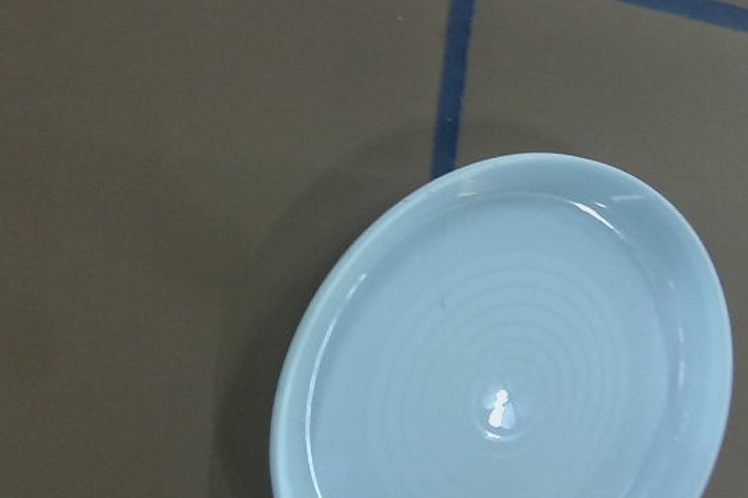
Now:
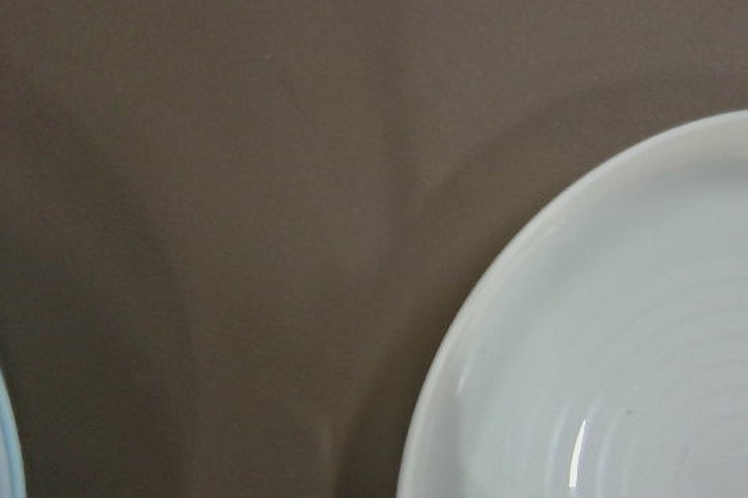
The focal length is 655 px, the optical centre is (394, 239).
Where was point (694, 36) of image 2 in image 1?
out of view
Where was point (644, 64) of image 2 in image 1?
out of view
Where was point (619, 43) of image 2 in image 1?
out of view
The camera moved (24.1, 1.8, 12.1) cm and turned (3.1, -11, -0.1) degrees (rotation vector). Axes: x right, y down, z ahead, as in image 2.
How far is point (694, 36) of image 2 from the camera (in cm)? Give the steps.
Match in image 1: out of view, so can't triangulate
Depth by eye ≈ 16.2 cm
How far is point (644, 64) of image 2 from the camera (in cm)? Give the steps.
Match in image 1: out of view, so can't triangulate
Depth by eye ≈ 16.0 cm
